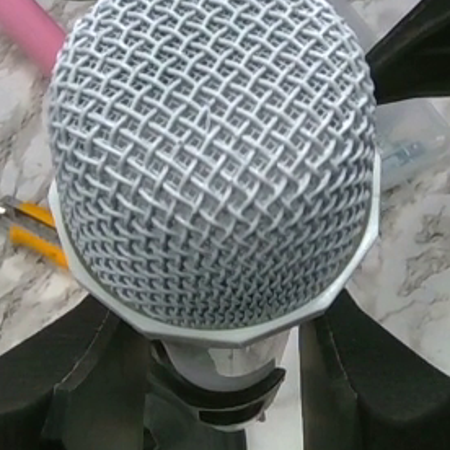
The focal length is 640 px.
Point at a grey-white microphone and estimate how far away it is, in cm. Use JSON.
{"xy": [214, 141], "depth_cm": 8.2}
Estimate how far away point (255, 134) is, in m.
0.083
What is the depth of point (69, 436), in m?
0.074
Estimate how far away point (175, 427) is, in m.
0.360
